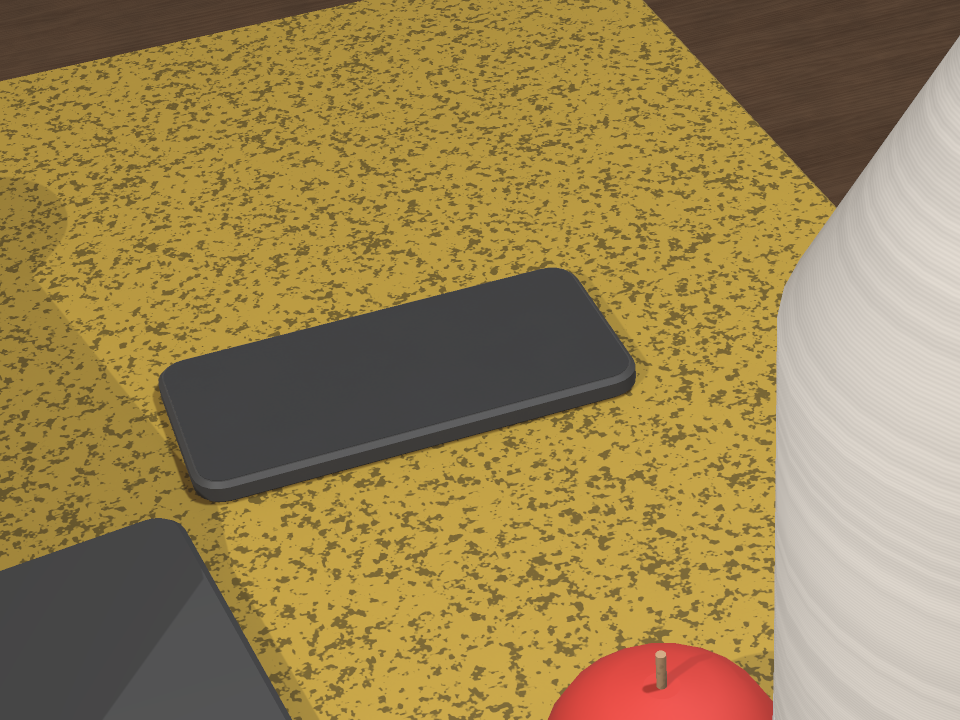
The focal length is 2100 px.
Of the spot at column 11, row 623 and the spot at column 643, row 182, the lower depth value goes to the spot at column 11, row 623.
Relative to the camera, the phone at column 391, row 382 sits at a depth of 26.5 inches.
The Euclidean distance from the phone at column 391, row 382 to the spot at column 766, row 418 measures 4.7 inches.
The spot at column 479, row 312 has a depth from the camera of 27.6 inches.
The spot at column 378, row 47 appears at a camera distance of 34.4 inches.
The estimated depth of the spot at column 766, row 418 from the camera is 25.8 inches.
From the viewpoint of this photo, the spot at column 358, row 447 is 25.5 inches away.
In camera coordinates, the spot at column 592, row 299 has a depth of 28.2 inches.
